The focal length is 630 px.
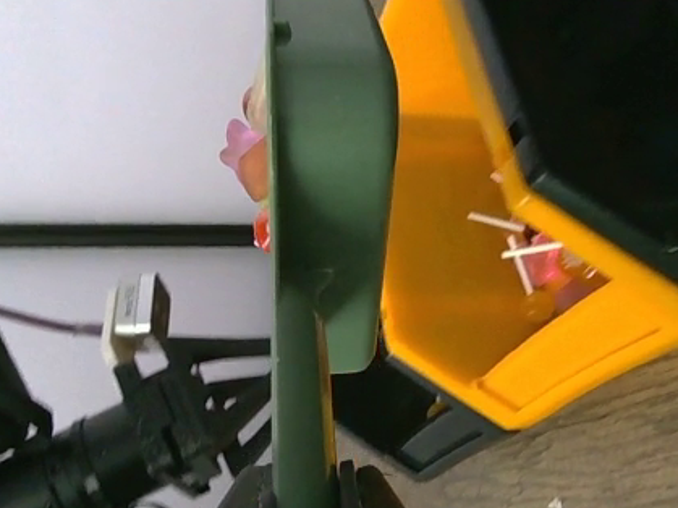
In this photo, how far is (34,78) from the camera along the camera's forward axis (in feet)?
2.090

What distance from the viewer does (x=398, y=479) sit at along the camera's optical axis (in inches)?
19.03

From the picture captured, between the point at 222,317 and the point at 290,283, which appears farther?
the point at 222,317

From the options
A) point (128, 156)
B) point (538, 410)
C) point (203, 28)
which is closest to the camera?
point (538, 410)

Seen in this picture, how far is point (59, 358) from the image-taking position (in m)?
0.832

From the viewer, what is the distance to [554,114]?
19.0 centimetres

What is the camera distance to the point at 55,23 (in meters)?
0.579

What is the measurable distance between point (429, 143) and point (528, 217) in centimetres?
14.2

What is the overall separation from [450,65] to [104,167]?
606 mm

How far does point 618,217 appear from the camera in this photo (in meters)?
0.173

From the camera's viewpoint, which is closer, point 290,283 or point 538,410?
point 290,283

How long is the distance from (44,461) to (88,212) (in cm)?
61.1

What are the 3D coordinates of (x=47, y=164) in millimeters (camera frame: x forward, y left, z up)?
(768, 364, 112)

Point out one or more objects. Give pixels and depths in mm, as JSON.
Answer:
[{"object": "green scoop", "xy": [327, 162], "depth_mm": 114}]

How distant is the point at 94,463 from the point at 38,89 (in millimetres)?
470

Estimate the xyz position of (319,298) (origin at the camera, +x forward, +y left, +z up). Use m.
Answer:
(0.132, 0.004, -0.009)

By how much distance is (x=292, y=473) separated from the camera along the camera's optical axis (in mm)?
84

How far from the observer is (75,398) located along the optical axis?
0.816m
